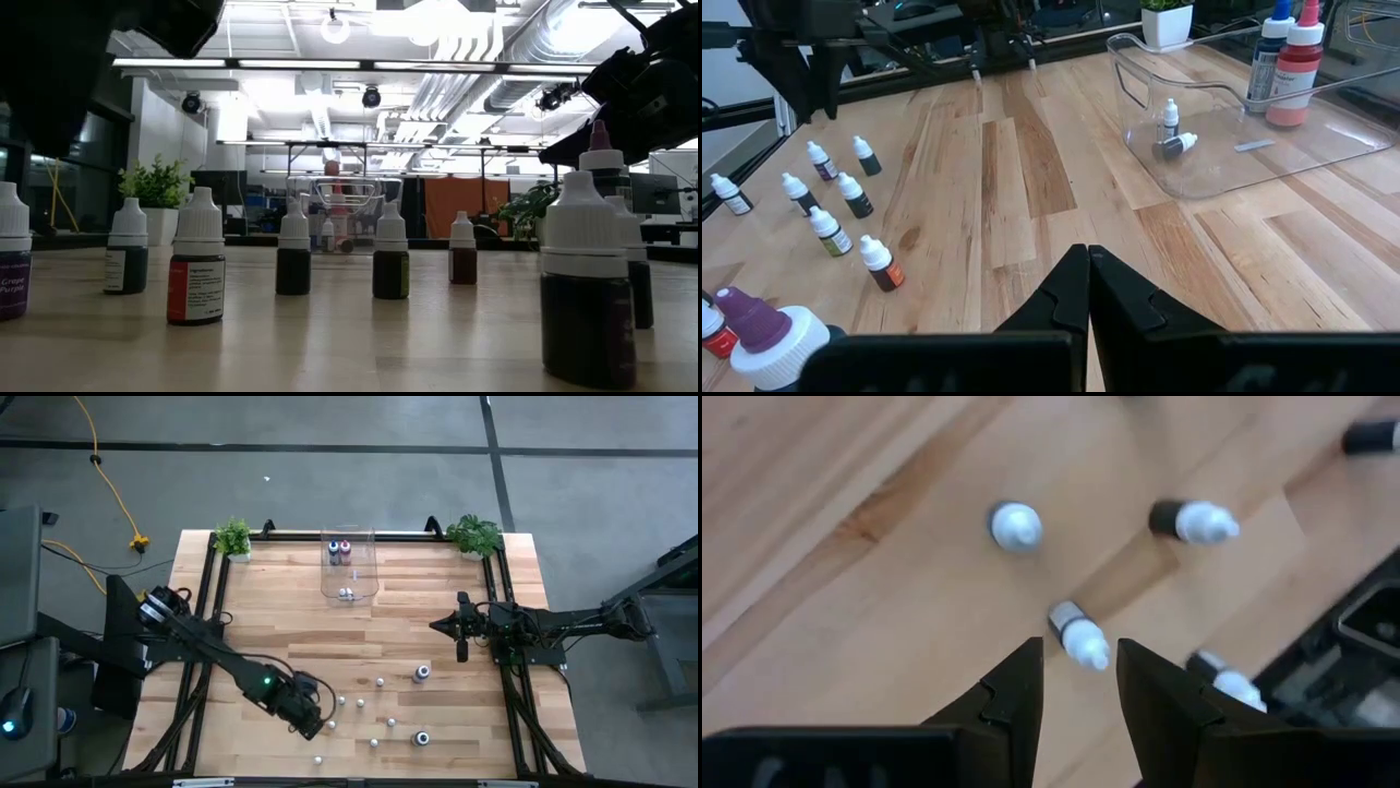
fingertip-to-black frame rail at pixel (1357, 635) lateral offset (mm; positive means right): 168
